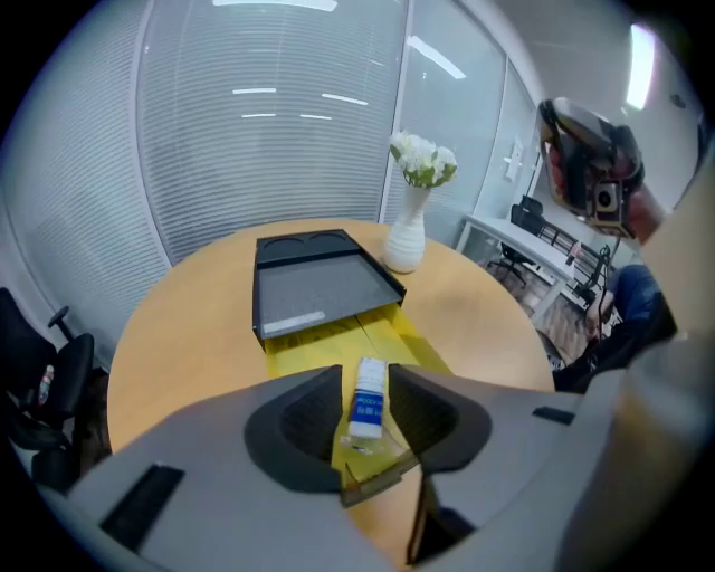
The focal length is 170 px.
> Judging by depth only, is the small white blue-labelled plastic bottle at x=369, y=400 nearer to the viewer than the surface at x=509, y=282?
Yes
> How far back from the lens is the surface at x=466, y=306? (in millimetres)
350
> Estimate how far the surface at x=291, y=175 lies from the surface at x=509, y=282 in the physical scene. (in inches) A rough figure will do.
125
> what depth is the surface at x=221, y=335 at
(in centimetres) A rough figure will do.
23
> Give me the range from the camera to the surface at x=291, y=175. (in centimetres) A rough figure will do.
61
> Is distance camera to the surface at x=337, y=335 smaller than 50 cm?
Yes
